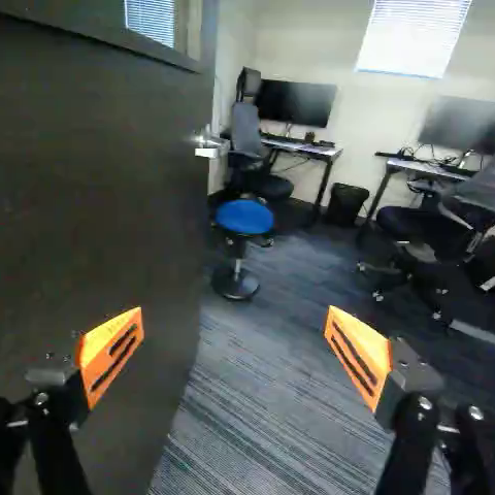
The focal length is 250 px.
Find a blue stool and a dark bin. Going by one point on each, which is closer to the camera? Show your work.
Blue stool: pixel (244, 219), depth ≈ 131.6 cm
Dark bin: pixel (344, 203), depth ≈ 259.8 cm
Depths: 131.6 < 259.8
Answer: blue stool
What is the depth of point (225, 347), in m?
1.293
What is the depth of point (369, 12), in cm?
201.8
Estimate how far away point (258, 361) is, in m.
1.246
